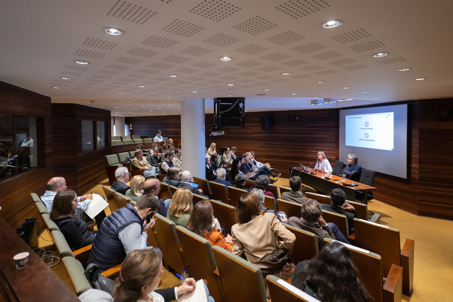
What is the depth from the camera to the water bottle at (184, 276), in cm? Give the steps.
Edge pixels: (185, 267), (181, 284)
True size across the line of sight ~ 15.2 cm
Apparent size = sqrt((185 - 181)**2 + (284 - 267)**2) = 17 px
Focal length ~ 250 px
Depth = focal length * true size / apparent size = 250 * 15.2 / 17 = 223.5 cm
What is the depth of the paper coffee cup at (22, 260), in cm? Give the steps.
Edge pixels: (21, 252), (21, 268)
True size across the line of sight ~ 10.0 cm
Apparent size = 268 - 252 = 16 px
Depth = focal length * true size / apparent size = 250 * 10.0 / 16 = 156.2 cm
